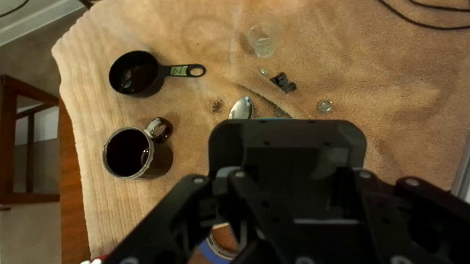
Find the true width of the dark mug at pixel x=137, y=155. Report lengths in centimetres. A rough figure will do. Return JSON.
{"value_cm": 10}

